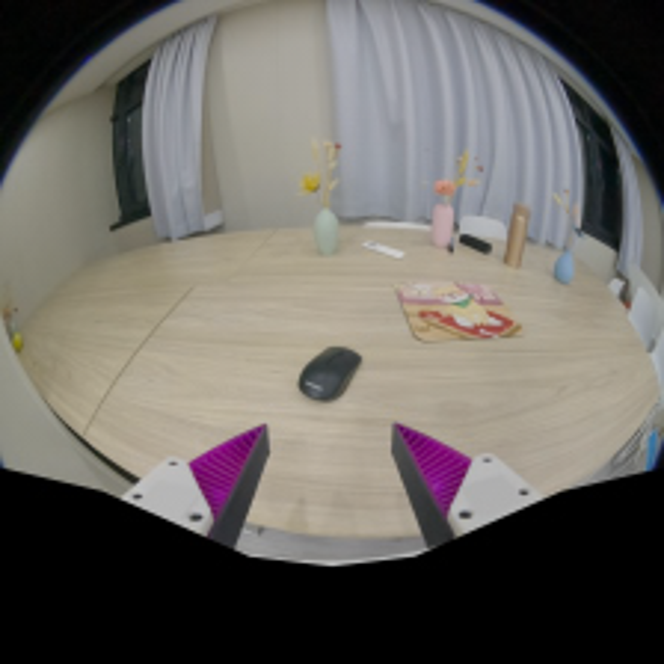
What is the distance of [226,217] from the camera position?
135.3 cm

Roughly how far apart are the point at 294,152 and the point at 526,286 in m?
1.222

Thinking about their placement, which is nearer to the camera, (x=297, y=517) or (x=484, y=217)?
(x=297, y=517)

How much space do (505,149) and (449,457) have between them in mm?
1605

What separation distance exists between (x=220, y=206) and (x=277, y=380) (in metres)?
1.351

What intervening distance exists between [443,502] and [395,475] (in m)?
0.200

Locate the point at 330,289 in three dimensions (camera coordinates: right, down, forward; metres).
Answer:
(-0.004, -0.094, 0.574)

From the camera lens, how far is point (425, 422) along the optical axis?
0.991 ft

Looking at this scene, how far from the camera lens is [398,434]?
14.1cm

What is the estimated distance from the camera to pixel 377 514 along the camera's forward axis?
214 mm

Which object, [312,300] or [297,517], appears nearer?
[297,517]

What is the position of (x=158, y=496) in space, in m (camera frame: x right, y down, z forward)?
(-0.065, 0.062, 0.064)

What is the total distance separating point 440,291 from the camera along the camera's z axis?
0.546 m

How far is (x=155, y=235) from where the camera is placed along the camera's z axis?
136.5cm

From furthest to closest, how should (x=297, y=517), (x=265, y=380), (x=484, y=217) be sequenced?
(x=484, y=217), (x=265, y=380), (x=297, y=517)

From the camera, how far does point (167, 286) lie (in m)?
0.653

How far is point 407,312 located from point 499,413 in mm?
260

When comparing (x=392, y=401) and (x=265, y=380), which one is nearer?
(x=392, y=401)

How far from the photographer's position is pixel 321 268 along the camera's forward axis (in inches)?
26.02

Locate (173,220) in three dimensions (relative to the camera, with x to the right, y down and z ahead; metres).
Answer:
(-0.891, -0.618, 1.153)

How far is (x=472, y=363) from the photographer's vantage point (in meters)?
0.377

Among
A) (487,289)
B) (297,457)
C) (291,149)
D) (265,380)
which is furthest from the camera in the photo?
(291,149)

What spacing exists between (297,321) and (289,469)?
0.925 feet
